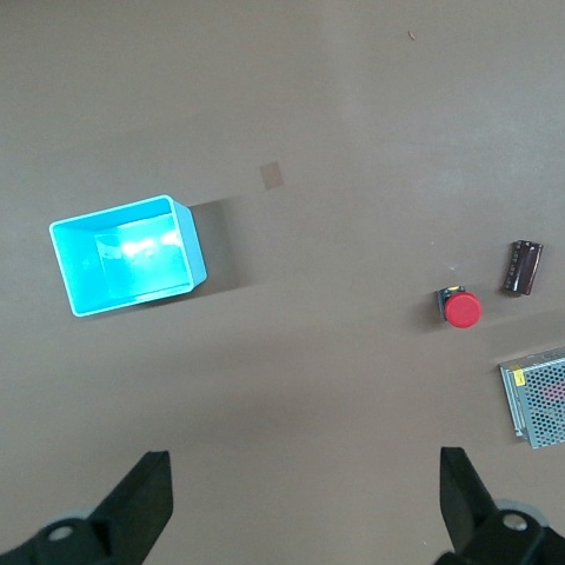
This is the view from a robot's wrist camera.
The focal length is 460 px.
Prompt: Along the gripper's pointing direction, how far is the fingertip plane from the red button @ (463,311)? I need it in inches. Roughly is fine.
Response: about 13 in

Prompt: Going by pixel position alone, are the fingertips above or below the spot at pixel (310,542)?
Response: above

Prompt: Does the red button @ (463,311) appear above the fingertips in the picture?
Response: yes

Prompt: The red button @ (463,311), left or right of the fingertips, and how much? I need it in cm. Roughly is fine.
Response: right 14 cm

